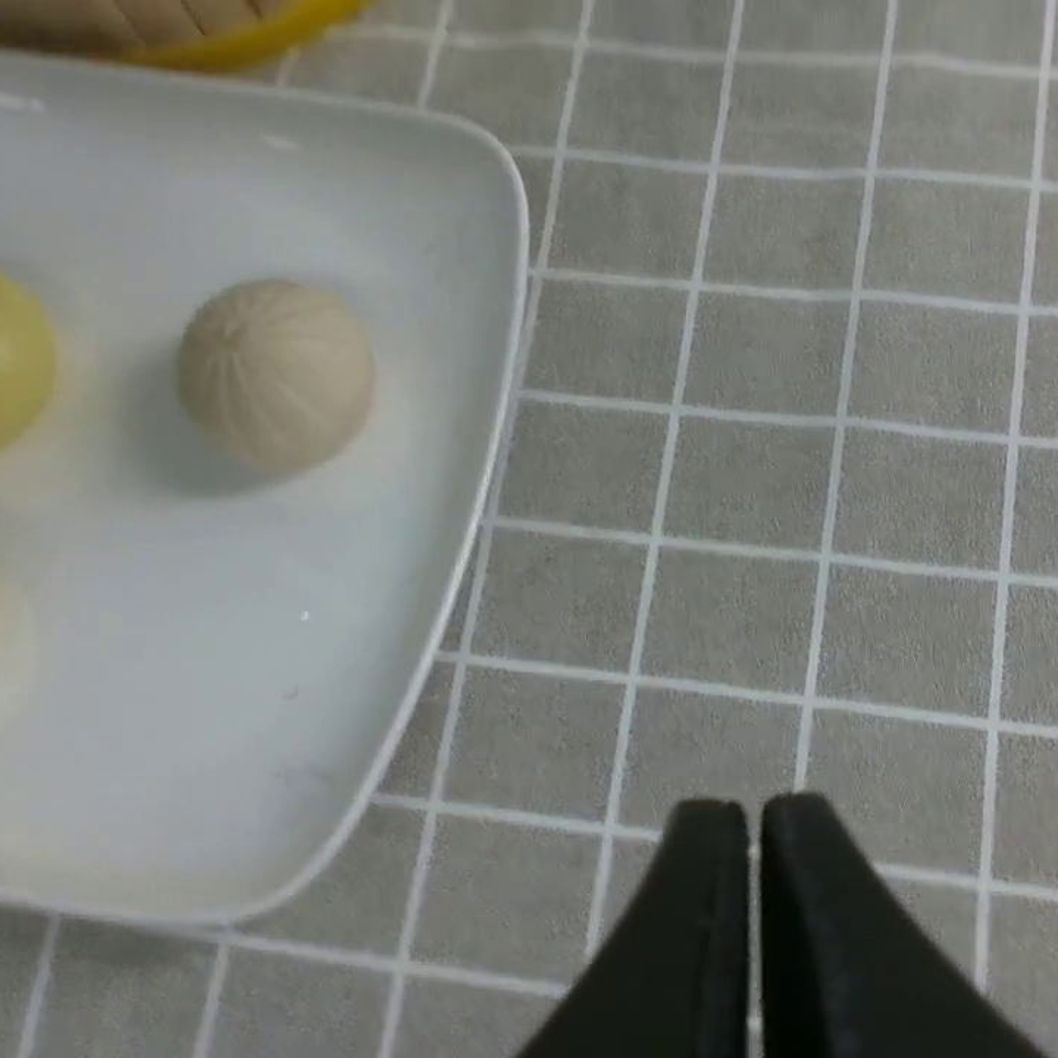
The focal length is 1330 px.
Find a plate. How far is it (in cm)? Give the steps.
Position in the image: (130, 769)
Edge pixels: (35, 904), (162, 73)
Apparent size = sqrt((162 - 35)^2 + (904 - 73)^2) = 841 px
Real size ≈ 25.5 cm
Depth = focal length * real size / apparent size = 1330 * 25.5 / 841 = 40.3 cm
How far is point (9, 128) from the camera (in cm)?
43.1
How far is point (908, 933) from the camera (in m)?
0.090
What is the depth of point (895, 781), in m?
0.350
